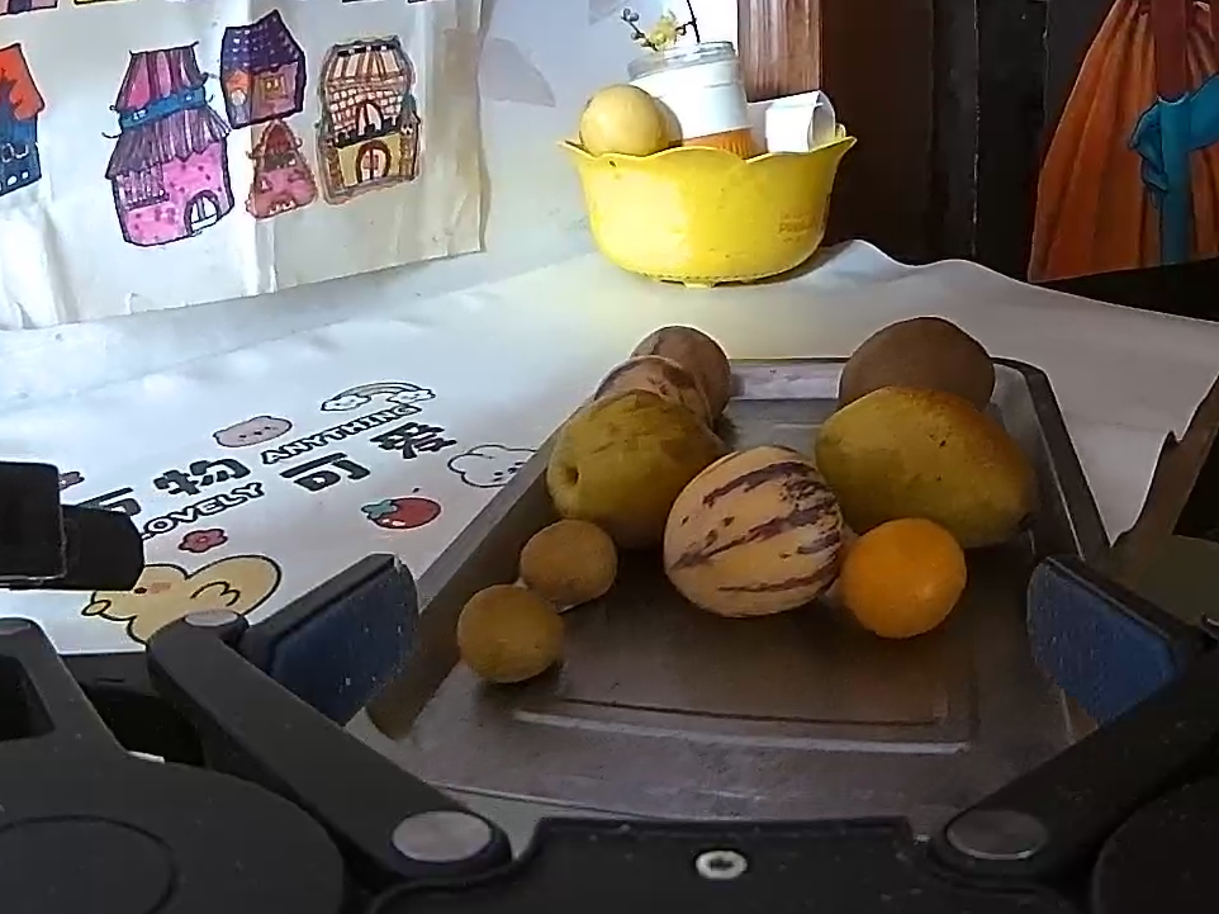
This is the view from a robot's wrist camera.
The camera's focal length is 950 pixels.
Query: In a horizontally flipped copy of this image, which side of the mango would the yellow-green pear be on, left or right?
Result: right
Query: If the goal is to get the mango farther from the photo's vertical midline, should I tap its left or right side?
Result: left
